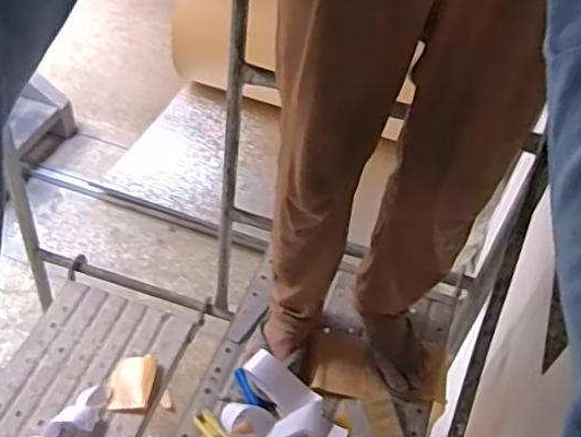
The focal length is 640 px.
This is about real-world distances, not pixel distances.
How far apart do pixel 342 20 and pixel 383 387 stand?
732mm

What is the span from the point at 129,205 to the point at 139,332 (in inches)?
39.14

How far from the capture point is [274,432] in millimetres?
1099

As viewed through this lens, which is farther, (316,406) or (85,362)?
(85,362)

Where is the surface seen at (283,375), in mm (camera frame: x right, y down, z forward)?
(-13, 282, 1146)

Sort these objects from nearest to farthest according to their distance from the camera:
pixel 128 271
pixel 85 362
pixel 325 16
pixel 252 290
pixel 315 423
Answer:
pixel 325 16
pixel 315 423
pixel 252 290
pixel 85 362
pixel 128 271

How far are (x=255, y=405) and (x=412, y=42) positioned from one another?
697mm

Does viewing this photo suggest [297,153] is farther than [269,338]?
No

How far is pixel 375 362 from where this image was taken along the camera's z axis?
1.244 meters

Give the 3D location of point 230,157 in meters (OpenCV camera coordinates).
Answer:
(-0.123, -0.123, 1.329)

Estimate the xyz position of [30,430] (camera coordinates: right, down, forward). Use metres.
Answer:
(-0.618, 0.505, 1.454)

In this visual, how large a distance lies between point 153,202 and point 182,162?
38.4cm

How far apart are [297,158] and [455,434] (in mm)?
442

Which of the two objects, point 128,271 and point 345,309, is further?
point 128,271

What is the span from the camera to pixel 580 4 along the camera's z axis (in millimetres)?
213

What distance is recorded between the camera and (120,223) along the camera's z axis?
2.534 m

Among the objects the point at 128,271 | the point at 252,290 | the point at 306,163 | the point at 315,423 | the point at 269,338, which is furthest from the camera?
the point at 128,271

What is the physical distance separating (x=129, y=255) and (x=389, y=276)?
5.077ft

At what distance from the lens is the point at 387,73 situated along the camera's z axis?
30.00 inches

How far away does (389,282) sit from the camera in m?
1.124

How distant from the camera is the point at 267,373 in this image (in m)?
1.153

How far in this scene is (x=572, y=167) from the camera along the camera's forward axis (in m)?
0.229

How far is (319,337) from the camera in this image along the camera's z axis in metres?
1.257
